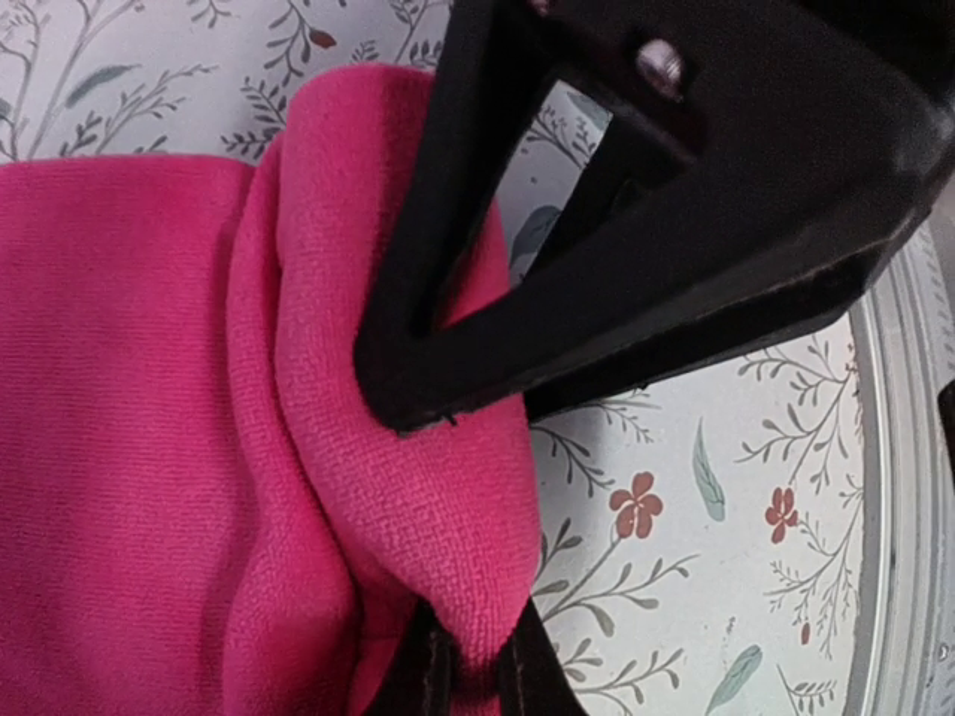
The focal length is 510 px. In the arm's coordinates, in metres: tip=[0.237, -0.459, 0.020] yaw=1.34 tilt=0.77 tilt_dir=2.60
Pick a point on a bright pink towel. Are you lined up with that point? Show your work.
Bright pink towel: at (224, 543)
Going straight down, the gripper lands at: (451, 590)
Offset right in the picture ≈ -0.050 m
Offset up in the picture ≈ 0.012 m
Picture right, in the arm's axes = (cos(yaw), sin(yaw)) = (cos(1.34), sin(1.34)) = (0.229, 0.973)
Picture up, in the arm's axes = (-sin(yaw), cos(yaw)) = (-0.973, 0.229)
Move = offset right × picture right + offset up × picture up = -0.050 × (0.229, 0.973) + 0.012 × (-0.973, 0.229) = (-0.023, -0.046) m
Goal = tip + move = (0.237, -0.459) + (-0.023, -0.046) = (0.214, -0.505) m
Distance to move = √((-0.023)² + (-0.046)²) = 0.051 m
Lined up (within 0.02 m)? 0.051 ≥ 0.02, so no
